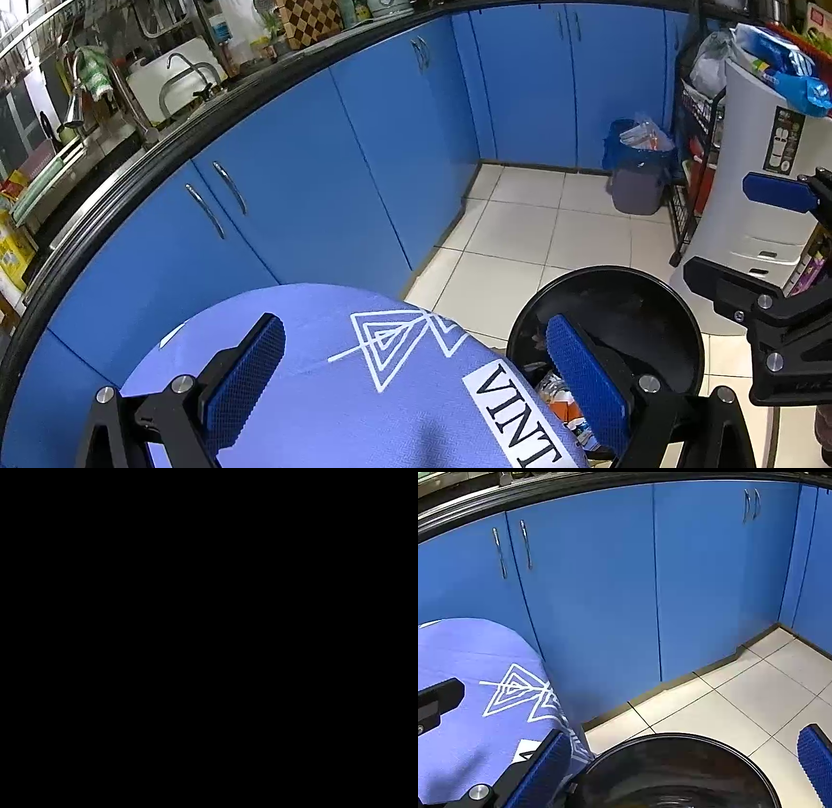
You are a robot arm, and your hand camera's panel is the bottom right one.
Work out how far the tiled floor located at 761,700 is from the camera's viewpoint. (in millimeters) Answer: From the lens, the tiled floor located at 761,700 is about 993 millimeters away.
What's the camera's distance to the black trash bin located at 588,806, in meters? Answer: Seen from the camera, the black trash bin located at 588,806 lies at a depth of 0.313 meters.
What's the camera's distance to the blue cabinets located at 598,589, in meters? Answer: The distance from the camera to the blue cabinets located at 598,589 is 0.756 meters.
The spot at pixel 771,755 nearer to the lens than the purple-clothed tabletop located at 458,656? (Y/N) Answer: N.
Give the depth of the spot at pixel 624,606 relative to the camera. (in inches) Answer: Looking through the camera, the spot at pixel 624,606 is about 32.3 inches away.
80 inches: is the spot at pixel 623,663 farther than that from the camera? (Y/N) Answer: N.
